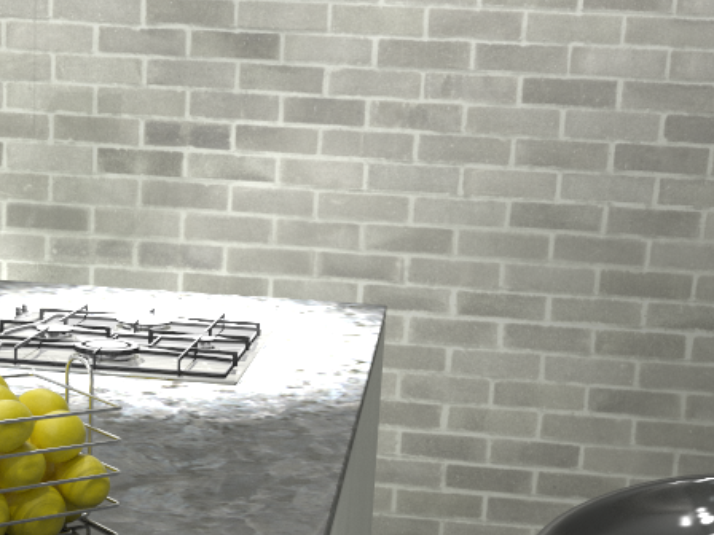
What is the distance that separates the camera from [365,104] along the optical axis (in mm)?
4103

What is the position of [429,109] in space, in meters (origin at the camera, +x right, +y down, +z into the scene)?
(0.20, -0.45, 4.09)

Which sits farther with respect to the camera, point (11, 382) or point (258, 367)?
point (258, 367)

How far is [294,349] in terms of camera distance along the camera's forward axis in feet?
8.35

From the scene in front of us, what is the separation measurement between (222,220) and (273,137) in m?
0.28

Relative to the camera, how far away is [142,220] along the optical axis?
418cm

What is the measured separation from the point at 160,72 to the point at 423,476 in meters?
1.42

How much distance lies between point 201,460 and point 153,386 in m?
0.44

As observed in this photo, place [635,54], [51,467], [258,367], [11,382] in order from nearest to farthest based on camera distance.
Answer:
[51,467]
[11,382]
[258,367]
[635,54]

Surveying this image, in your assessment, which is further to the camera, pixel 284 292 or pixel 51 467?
pixel 284 292

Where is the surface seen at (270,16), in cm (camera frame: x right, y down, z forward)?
(-25, -71, 409)

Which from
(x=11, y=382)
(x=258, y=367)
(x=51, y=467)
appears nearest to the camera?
(x=51, y=467)

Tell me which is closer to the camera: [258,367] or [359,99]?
[258,367]

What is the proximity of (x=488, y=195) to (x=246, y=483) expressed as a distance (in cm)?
254

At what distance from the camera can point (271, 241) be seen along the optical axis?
4164mm

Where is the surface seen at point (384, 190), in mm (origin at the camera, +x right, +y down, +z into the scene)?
(78, -220, 4126)

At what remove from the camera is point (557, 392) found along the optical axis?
4.17 metres

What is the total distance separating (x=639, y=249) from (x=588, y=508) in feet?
6.97

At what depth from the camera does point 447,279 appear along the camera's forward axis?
4.15 meters

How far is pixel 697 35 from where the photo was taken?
403cm

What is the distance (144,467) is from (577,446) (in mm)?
2660

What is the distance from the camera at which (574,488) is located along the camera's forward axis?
13.8ft

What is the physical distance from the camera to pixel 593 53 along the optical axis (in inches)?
159
